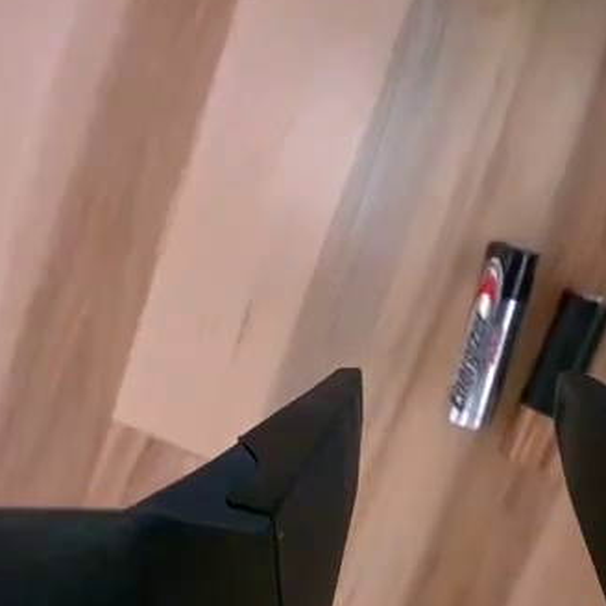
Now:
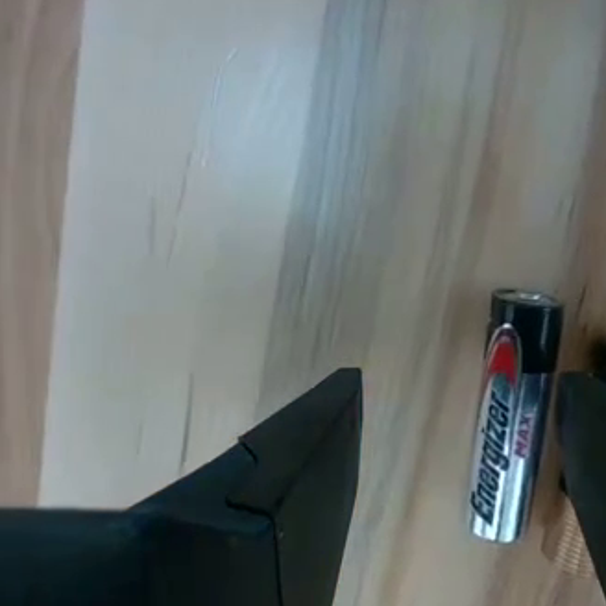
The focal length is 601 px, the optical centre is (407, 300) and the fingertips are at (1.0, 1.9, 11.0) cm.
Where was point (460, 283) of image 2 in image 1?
[467, 231]
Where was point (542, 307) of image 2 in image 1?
[523, 251]
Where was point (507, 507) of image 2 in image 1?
[477, 400]
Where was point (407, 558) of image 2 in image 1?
[397, 433]
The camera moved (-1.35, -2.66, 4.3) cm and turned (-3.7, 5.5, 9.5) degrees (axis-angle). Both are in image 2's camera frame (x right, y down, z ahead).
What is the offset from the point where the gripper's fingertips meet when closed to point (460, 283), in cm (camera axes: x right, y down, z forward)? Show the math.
Match in image 1: (467, 231)
Lens distortion: small
Corrected for the turn = (467, 231) rotated by (3.7, -5.5, -9.5) degrees = (394, 188)
Shift in y = 188 - 283 = -95 px
Pixels from centre = 188 - 300 = -112 px
Depth = (focal length * move down - pixels from centre * move ahead) / shift = (601 * (-2.66) - (-112) * 4.3) / (-95) = (-1598.66 - (-481.6)) / (-95) = -1117.06 / (-95) = 11.8 cm
Right of the camera = (x - centre x) * depth / focal length = (460 - 407) * 11.8 / 601 = 1.0 cm
Down from the camera = (y - centre y) * depth / focal length = (283 - 300) * 11.8 / 601 = -0.3 cm
From the fingertips = (right, down, depth) - fingertips = (1.0, -0.3, 11.8) - (1.0, 1.9, 11.0) = (0.0, -2.2, 0.8) cm
Between the fingers? no
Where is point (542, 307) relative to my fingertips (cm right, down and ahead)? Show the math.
Match in image 1: (523, 251)
Lens distortion: small
Corrected for the turn = (523, 251) rotated by (3.7, -5.5, -9.5) degrees = (452, 199)
Shift in y = 199 - 307 = -108 px
Pixels from centre = 199 - 300 = -101 px
Depth = (focal length * move down - pixels from centre * move ahead) / shift = (601 * (-2.66) - (-101) * 4.3) / (-108) = (-1598.66 - (-434.3)) / (-108) = -1164.36 / (-108) = 10.8 cm
Right of the camera = (x - centre x) * depth / focal length = (542 - 407) * 10.8 / 601 = 2.4 cm
Down from the camera = (y - centre y) * depth / focal length = (307 - 300) * 10.8 / 601 = 0.1 cm
From the fingertips = (right, down, depth) - fingertips = (2.4, 0.1, 10.8) - (1.0, 1.9, 11.0) = (1.4, -1.8, -0.2) cm
Between the fingers? maybe
